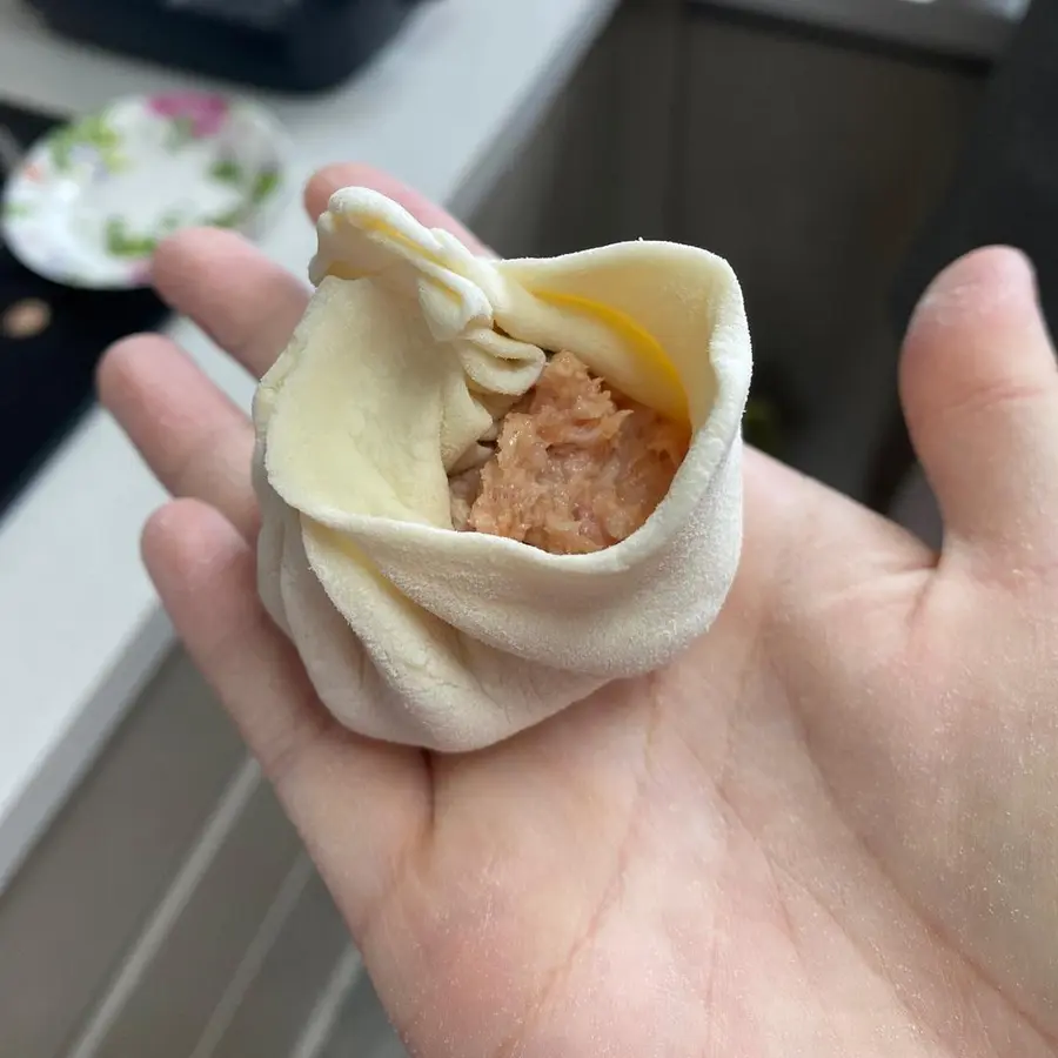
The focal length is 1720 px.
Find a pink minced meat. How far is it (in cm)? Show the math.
Pixel: (571, 466)
Opposite edges: (454, 517), (673, 423)
Size in pixels = √((673 − 454)² + (517 − 423)²) = 238 px
Real size ≈ 2.5 cm
Depth = focal length × real size / size in pixels = 1720 × 2.5 / 238 = 18.1 cm
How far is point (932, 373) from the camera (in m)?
0.202
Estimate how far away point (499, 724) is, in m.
0.185
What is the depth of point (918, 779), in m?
0.186
